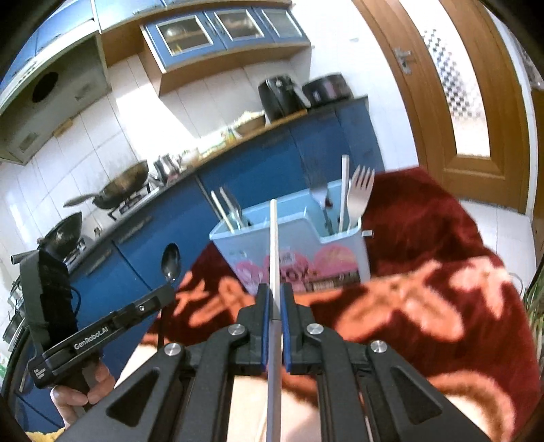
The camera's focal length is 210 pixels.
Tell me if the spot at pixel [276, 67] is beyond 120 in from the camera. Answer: No.
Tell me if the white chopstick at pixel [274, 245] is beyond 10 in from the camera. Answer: No.
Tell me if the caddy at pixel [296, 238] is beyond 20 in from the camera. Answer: No.
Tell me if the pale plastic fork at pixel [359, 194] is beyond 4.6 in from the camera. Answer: Yes.
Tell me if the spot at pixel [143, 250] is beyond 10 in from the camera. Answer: Yes.
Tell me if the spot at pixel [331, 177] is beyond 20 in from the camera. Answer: Yes.
